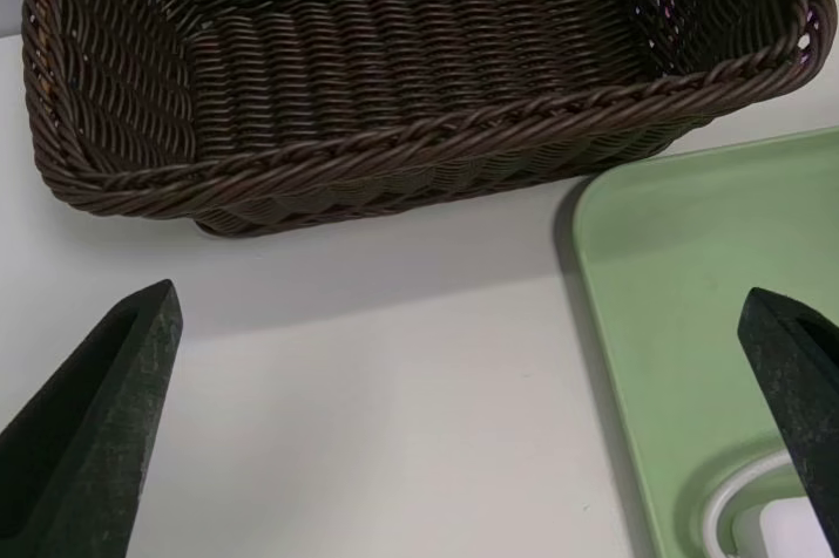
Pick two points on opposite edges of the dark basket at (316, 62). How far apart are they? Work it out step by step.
True size ≈ 29.2 cm
Opposite edges: (26, 69), (818, 69)
Size in pixels = 818 − 26 = 792 px
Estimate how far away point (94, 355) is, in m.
0.102
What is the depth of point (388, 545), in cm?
31.1
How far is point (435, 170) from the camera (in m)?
0.322
